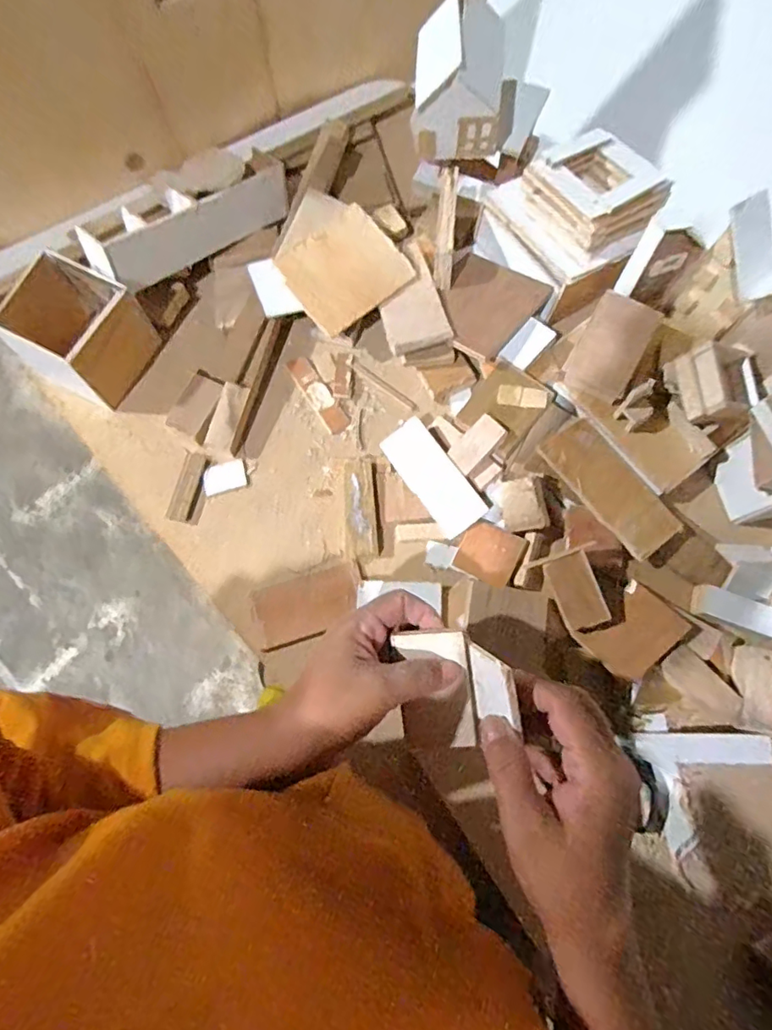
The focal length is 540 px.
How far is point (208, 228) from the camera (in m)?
0.527
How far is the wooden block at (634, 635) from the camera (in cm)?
44.0
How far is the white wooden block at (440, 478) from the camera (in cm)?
49.9
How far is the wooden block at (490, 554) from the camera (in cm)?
47.5
